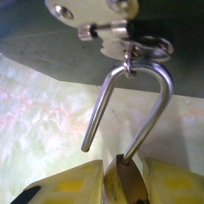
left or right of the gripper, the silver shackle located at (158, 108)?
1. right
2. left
1
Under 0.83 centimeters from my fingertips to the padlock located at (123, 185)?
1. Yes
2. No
2
